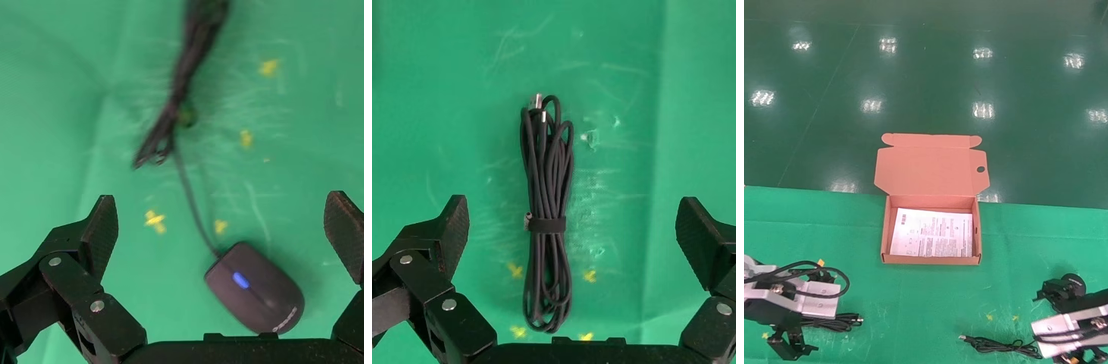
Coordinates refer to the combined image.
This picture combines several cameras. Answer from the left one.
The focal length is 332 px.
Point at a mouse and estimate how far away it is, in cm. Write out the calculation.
Position in the image: (255, 288)
Opposite edges: (233, 314), (280, 268)
Apparent size = sqrt((280 - 233)^2 + (314 - 268)^2) = 66 px
Real size: about 5.9 cm
Depth = focal length * real size / apparent size = 332 * 5.9 / 66 = 29.7 cm
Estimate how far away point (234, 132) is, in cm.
26.8
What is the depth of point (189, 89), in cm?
24.9
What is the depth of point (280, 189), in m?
0.294
